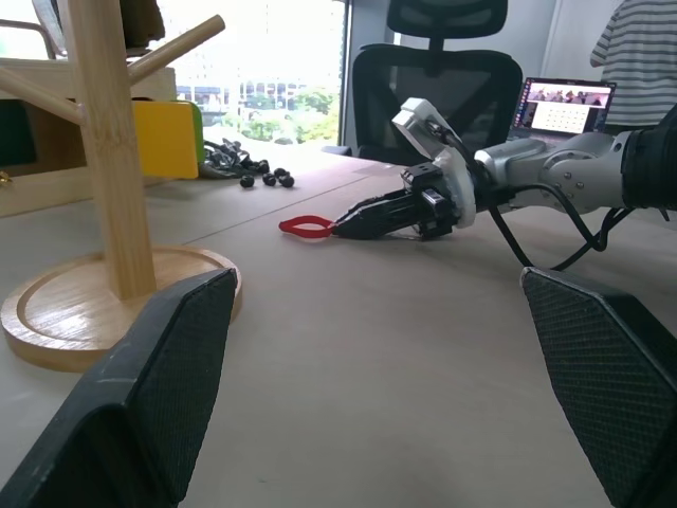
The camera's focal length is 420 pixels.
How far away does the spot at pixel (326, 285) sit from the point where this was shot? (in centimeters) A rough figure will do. Looks like 28 centimeters.
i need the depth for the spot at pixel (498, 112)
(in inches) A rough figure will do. I'd estimate 47 inches.
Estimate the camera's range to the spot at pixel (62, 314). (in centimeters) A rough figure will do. About 22 centimeters from the camera.
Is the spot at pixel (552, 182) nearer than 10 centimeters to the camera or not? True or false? false
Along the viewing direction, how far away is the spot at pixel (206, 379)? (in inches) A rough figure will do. It's about 3 inches away.
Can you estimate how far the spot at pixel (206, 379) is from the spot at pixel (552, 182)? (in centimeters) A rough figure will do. They're about 32 centimeters apart.
